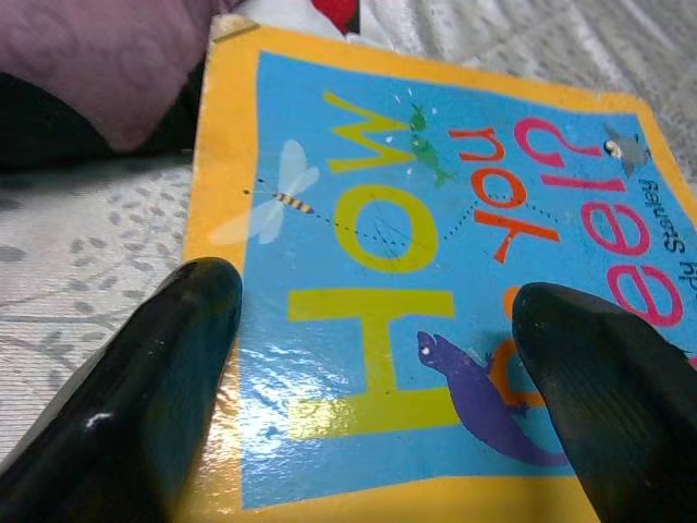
From this vantage point, how far off is the spot at column 515, row 440? Use a full sentence. -> The spot at column 515, row 440 sits 0.102 m from the camera.
Distance of the spot at column 528, row 119 from the lens? Use a full sentence. -> Along the camera's viewing axis, the spot at column 528, row 119 is 0.173 m out.
Can you measure the spot at column 515, row 440 to the spot at column 528, row 119? Use a full sentence. -> Measured in 3D, the distance from the spot at column 515, row 440 to the spot at column 528, row 119 is 0.125 m.
